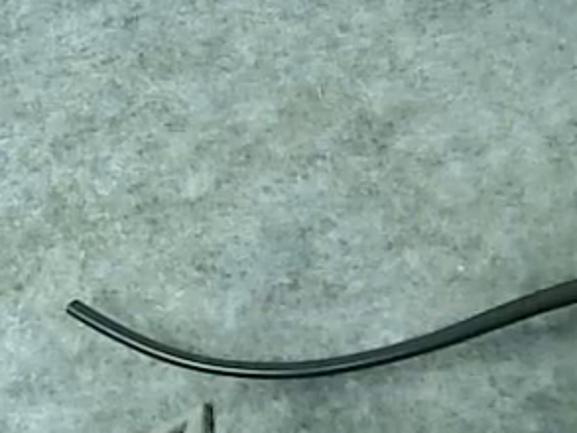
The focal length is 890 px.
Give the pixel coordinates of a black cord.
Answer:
(337, 365)

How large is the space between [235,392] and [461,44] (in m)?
0.098

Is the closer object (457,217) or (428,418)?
(428,418)

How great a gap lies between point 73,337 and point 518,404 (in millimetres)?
94

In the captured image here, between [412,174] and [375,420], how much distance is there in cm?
5.7

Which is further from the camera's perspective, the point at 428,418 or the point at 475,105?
the point at 475,105

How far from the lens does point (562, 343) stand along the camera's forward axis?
0.169 metres

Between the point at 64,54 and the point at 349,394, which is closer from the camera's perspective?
the point at 349,394

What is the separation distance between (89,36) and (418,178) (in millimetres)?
99

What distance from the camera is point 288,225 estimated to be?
0.642 ft

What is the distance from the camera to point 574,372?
0.166 m

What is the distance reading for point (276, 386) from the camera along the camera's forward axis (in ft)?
0.579

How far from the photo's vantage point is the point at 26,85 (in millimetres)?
233

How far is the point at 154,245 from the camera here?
7.87 inches

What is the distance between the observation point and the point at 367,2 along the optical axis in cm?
22.4

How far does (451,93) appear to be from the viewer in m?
0.205

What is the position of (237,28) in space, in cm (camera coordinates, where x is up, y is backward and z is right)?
(4.7, -22.9, -1.3)

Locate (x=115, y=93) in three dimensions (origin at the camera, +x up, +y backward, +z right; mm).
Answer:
(31, -226, -43)
